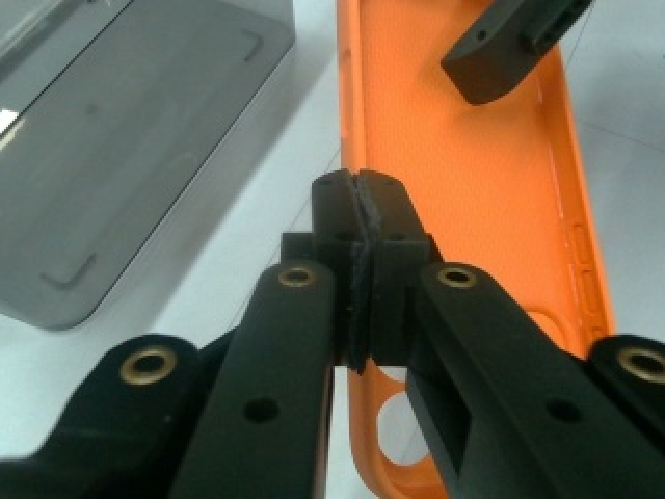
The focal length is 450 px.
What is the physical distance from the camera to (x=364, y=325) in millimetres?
91

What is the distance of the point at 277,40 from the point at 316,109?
0.155ft

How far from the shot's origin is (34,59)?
0.918ft

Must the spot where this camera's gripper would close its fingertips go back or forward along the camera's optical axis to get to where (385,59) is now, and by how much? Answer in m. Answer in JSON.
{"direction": "forward", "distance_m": 0.036}

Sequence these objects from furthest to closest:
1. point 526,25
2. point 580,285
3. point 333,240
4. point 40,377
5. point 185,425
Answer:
point 40,377, point 580,285, point 526,25, point 333,240, point 185,425

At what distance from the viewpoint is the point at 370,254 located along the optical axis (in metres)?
0.09

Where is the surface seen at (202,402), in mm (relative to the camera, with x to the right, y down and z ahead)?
(-18, 22, 64)

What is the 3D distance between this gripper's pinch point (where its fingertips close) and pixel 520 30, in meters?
0.07

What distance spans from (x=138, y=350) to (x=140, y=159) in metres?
0.15

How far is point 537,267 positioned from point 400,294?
2.82 inches

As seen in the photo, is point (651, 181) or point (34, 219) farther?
point (651, 181)

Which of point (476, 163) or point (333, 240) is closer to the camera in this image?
point (333, 240)

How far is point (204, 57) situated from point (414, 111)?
0.375 feet

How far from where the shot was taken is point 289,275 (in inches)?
3.30

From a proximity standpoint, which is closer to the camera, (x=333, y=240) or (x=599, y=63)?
(x=333, y=240)

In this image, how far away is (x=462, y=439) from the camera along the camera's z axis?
0.07 meters

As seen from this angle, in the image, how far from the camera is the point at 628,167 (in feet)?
0.79

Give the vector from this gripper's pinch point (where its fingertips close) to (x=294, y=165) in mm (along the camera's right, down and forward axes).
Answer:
(-23, -41, 135)

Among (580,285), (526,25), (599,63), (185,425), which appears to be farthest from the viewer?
(599,63)

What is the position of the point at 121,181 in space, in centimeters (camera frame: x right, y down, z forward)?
(-9.0, -2.9, 18.9)

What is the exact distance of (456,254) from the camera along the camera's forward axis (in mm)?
134

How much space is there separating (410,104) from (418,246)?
0.235 feet

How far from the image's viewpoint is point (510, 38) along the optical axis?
4.66 inches

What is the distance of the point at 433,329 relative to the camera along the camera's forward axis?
74 mm

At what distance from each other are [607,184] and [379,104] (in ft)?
0.53

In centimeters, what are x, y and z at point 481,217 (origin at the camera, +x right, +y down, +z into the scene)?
(4.5, -1.0, 13.9)

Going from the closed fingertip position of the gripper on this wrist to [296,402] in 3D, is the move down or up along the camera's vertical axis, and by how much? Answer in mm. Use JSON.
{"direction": "down", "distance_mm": 23}
